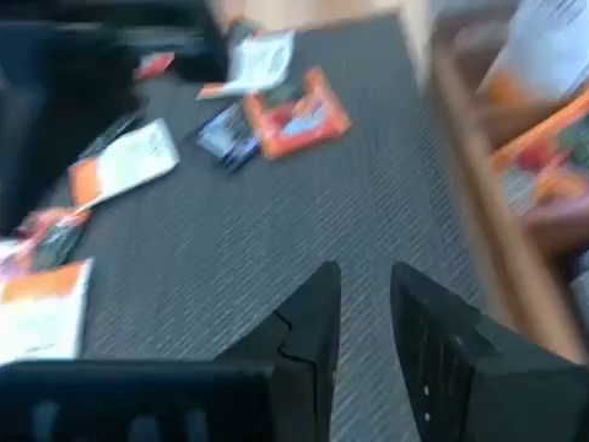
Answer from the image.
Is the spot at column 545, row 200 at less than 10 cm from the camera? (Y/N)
N

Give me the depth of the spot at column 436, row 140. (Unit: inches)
~11.0 in

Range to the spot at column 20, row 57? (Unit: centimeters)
~15.5 cm

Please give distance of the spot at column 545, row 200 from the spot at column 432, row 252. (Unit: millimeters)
~65 mm

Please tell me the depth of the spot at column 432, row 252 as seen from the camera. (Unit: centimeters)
~22.6 cm

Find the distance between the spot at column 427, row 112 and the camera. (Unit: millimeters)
~298 mm

